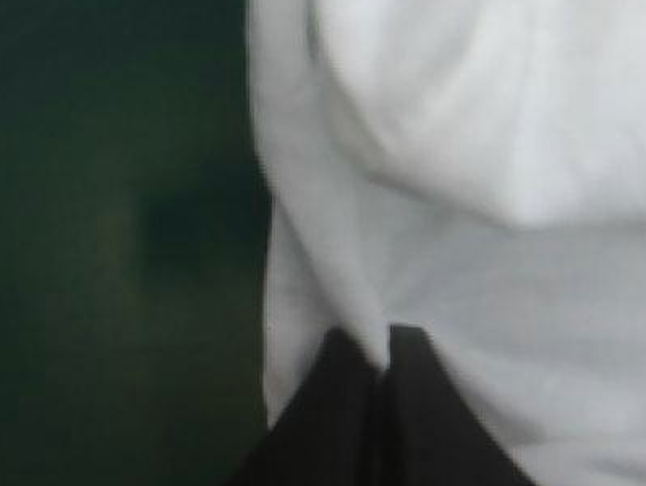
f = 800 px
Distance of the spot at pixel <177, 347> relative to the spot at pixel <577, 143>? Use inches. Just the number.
2.6
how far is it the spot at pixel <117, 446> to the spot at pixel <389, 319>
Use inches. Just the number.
2.0
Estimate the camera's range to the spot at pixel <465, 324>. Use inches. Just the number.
4.7
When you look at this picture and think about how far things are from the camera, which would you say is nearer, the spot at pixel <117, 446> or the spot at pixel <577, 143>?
spot at pixel <577, 143>
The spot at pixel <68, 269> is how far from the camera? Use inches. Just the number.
5.0
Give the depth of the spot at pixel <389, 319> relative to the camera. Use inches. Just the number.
4.7
